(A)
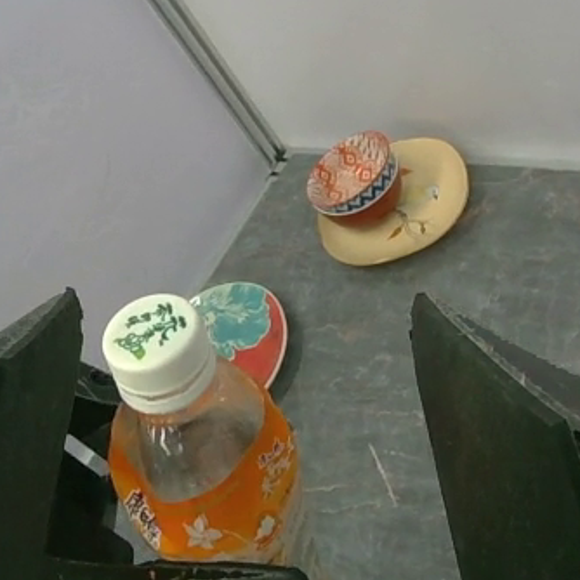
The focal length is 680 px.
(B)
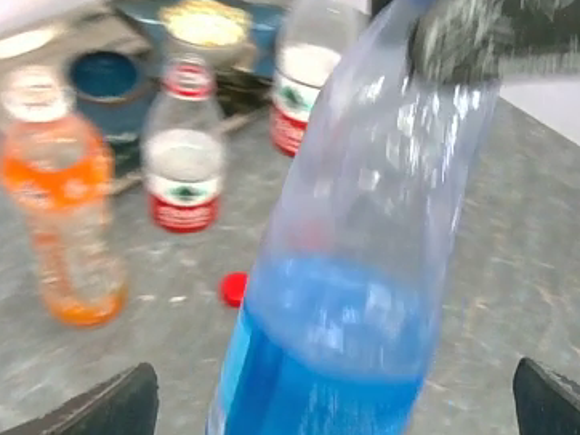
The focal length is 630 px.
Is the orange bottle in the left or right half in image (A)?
left
